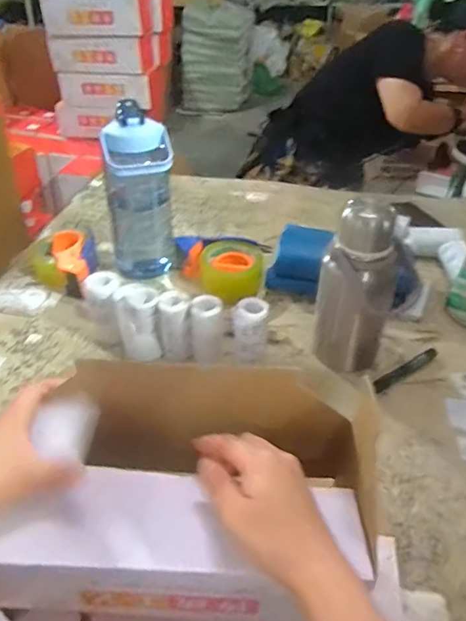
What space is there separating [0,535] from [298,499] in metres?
0.222

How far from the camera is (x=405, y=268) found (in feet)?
1.997

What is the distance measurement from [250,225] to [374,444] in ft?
1.795

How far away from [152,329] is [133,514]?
327 millimetres

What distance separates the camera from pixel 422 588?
1.659 ft

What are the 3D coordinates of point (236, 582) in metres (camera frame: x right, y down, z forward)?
(0.002, 0.191, 0.362)

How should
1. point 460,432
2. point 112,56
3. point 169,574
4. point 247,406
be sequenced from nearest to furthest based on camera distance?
point 169,574
point 247,406
point 460,432
point 112,56

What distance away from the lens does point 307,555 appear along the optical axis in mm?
319

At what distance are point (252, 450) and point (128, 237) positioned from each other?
0.546 m

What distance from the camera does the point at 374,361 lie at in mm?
701

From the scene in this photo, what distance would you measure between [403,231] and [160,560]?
76.9 centimetres

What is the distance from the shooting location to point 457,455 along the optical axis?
0.603 m

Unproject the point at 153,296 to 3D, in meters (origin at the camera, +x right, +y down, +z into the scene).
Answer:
(-0.113, -0.023, 0.674)

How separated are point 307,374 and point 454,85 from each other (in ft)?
4.116

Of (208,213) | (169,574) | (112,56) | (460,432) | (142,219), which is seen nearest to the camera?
(169,574)

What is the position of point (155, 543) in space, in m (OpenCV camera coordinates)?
(-0.058, 0.170, 0.372)

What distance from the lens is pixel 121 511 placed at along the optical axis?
383 mm

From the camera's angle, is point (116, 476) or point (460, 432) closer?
point (116, 476)

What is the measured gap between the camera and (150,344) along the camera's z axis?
0.683 meters

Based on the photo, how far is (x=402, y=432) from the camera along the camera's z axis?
2.041 feet

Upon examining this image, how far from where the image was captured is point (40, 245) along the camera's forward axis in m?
0.878

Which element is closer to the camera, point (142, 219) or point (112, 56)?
point (142, 219)

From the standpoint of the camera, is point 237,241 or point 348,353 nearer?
point 348,353
